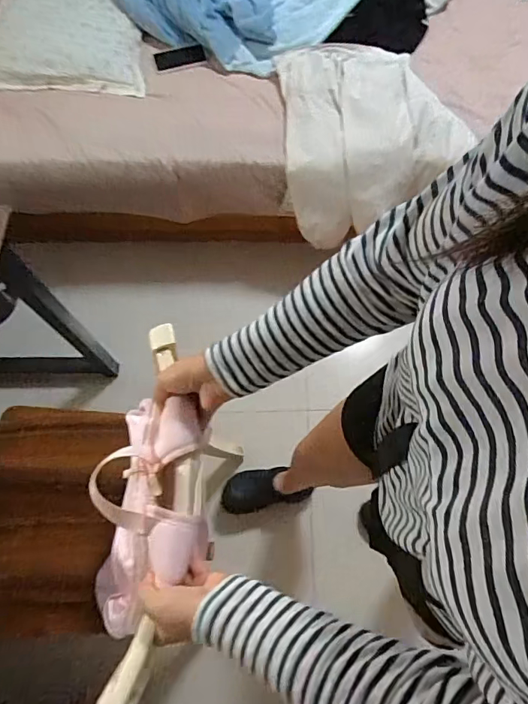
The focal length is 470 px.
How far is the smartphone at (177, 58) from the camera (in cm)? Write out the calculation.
Edge pixels: (155, 63), (205, 52)
Actual size parallel to the image plane ≈ 15.7 cm
Apparent size = sqrt((205 - 155)^2 + (63 - 52)^2) = 51 px
Distance = focal length * actual size / apparent size = 470 * 15.7 / 51 = 144.7 cm
